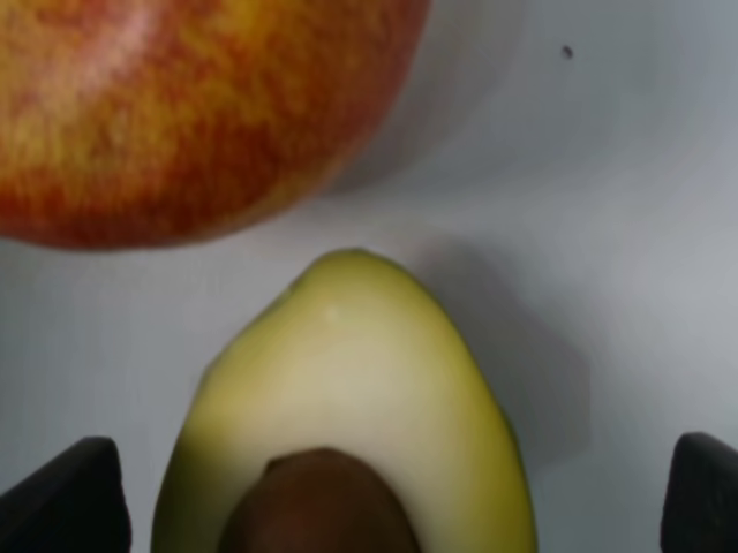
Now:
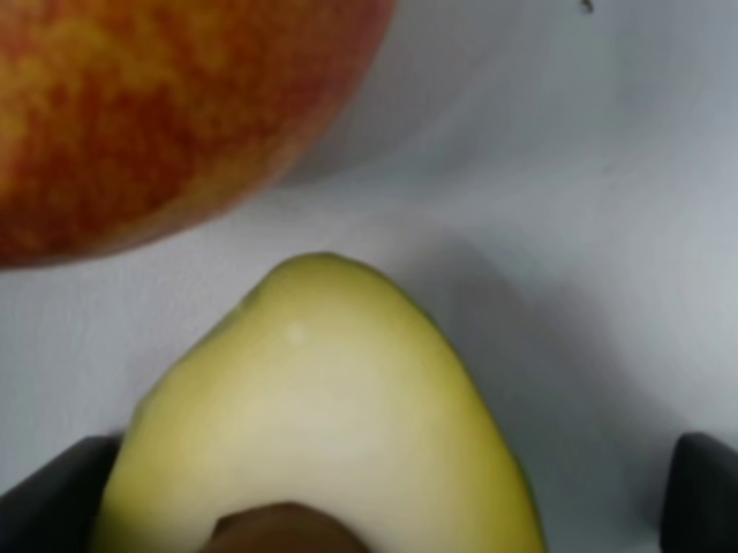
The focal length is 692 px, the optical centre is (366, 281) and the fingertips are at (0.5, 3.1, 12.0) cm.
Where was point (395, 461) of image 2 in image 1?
[409, 417]
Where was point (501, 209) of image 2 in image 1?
[499, 217]
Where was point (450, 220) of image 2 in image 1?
[456, 226]
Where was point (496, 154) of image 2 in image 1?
[495, 172]
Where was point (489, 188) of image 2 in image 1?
[489, 200]
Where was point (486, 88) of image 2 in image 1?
[486, 117]
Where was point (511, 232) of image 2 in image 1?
[507, 236]
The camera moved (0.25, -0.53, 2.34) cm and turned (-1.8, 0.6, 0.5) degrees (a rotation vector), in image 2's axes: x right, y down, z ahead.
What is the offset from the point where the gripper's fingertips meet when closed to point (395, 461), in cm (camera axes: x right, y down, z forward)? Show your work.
Match in image 1: (409, 417)
Lens distortion: small
Corrected for the turn = (409, 417) rotated by (1.8, -0.6, -0.5) degrees = (403, 394)
Disparity in y = 394 − 461 = -67 px
Pixels from centre = 394 − 281 = 113 px
Depth = (focal length × move down − pixels from centre × move ahead) / disparity = (692 × (-0.53) − 113 × 2.34) / (-67) = (-366.76 − 264.42) / (-67) = -631.18 / (-67) = 9.4 cm
Right of the camera = (x − centre x) × depth / focal length = (395 − 366) × 9.4 / 692 = 0.4 cm
Down from the camera = (y − centre y) × depth / focal length = (461 − 281) × 9.4 / 692 = 2.4 cm
Offset = (right, down, depth) − fingertips = (0.4, 2.4, 9.4) − (0.5, 3.1, 12.0) = (-0.1, -0.7, -2.6) cm
Between the fingers? maybe
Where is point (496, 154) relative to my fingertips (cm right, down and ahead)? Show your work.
Match in image 1: (495, 172)
Lens distortion: small, but the point shifts too little to triangulate reliably
Estimated depth ≈ 11.9 cm
Right of the camera = (x − centre x) × depth / focal length = (496 − 366) × 11.9 / 692 = 2.2 cm
Down from the camera = (y − centre y) × depth / focal length = (154 − 281) × 11.9 / 692 = -2.2 cm
Offset = (right, down, depth) − fingertips = (2.2, -2.2, 11.9) − (0.5, 3.1, 12.0) = (1.7, -5.3, -0.1) cm
Between the fingers? no
